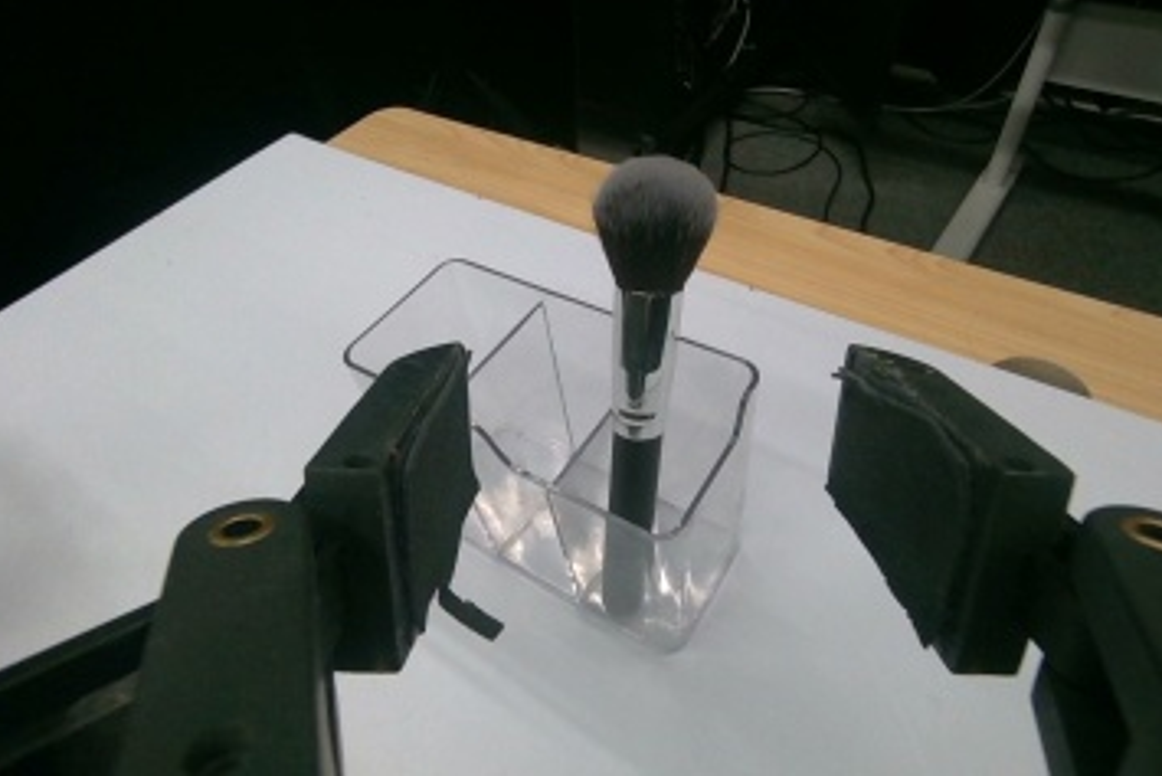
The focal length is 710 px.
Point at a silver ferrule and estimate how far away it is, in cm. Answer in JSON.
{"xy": [643, 309], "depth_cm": 20.9}
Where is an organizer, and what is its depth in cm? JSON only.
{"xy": [535, 335], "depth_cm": 25.7}
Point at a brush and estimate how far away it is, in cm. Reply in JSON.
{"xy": [653, 201], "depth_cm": 19.3}
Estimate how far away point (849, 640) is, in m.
0.26
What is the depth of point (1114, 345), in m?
0.37
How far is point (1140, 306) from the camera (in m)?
1.27
